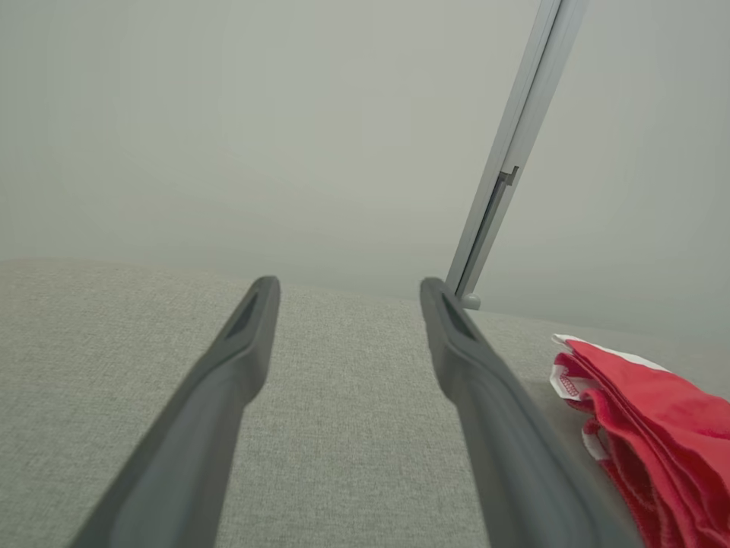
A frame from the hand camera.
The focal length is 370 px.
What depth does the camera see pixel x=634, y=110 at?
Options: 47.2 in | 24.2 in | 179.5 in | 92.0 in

24.2 in

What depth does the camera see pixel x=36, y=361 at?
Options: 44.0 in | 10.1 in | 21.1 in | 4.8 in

10.1 in

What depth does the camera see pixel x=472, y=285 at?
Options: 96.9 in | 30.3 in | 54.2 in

30.3 in

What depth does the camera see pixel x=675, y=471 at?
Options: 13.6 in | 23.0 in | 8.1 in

8.1 in

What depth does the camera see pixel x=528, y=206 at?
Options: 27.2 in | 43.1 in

27.2 in

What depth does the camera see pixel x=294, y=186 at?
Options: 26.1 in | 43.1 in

26.1 in

